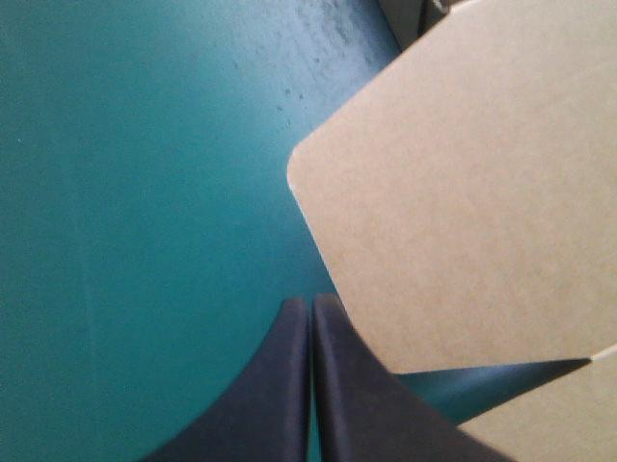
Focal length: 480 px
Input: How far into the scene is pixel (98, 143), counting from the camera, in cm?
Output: 32.8 centimetres.
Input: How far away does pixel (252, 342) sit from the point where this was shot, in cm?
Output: 28.9 centimetres.
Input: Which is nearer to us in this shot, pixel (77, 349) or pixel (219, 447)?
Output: Pixel (219, 447).
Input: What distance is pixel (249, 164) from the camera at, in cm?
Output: 30.7 centimetres.
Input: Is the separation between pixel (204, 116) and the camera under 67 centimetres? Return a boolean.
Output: True
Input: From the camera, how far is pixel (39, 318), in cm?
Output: 31.5 centimetres.
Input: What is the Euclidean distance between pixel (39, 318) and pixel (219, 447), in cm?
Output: 30.5 centimetres.
